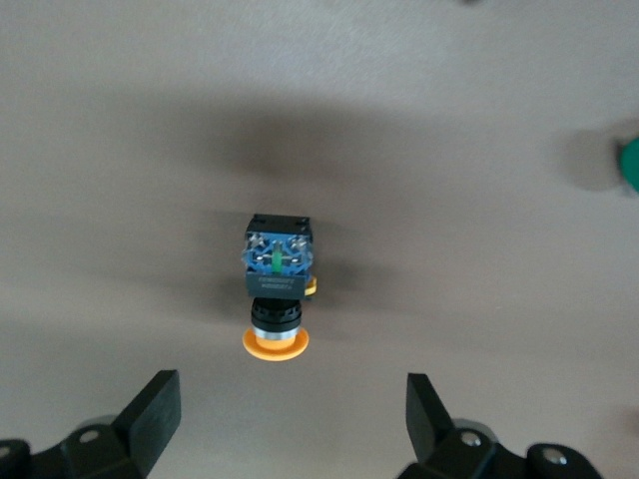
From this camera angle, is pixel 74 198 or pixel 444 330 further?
pixel 444 330

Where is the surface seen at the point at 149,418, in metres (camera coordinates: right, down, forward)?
(-0.055, 0.057, 0.123)

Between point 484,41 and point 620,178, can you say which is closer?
point 484,41

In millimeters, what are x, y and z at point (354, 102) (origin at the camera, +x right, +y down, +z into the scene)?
(17, -71, 199)

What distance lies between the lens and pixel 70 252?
0.747 feet

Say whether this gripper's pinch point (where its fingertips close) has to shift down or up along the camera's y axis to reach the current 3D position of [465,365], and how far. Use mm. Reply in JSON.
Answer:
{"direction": "down", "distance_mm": 27}

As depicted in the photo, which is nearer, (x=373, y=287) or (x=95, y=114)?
(x=95, y=114)

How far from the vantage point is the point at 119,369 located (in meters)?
0.26

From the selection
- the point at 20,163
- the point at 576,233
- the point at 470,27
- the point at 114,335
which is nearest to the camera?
the point at 470,27

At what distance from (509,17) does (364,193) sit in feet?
0.36

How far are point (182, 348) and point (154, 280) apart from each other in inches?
2.07

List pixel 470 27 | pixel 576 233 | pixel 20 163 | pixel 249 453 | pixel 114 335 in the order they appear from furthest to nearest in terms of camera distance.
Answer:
pixel 249 453 → pixel 114 335 → pixel 576 233 → pixel 20 163 → pixel 470 27

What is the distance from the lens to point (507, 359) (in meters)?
0.27

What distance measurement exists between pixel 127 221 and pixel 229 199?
0.200 feet

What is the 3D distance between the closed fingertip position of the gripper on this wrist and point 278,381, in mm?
115

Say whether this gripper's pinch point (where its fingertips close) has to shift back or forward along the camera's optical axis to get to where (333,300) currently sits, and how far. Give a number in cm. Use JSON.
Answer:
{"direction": "forward", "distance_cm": 8.2}

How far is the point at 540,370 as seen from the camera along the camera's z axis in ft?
0.89

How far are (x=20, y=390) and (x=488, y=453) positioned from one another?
12.16 inches

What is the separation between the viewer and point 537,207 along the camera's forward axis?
22.3 cm

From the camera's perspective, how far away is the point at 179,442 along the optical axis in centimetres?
29.1

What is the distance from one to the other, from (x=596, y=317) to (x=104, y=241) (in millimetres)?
316

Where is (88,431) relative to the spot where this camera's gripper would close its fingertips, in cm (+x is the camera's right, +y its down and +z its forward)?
(-5.5, -0.6, -5.6)

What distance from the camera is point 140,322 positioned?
0.25 meters

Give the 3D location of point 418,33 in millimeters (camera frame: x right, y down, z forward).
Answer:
(47, -101, 187)

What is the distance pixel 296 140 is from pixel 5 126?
15.1 cm

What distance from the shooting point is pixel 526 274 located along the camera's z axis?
241 millimetres

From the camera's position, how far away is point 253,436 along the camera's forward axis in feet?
0.95
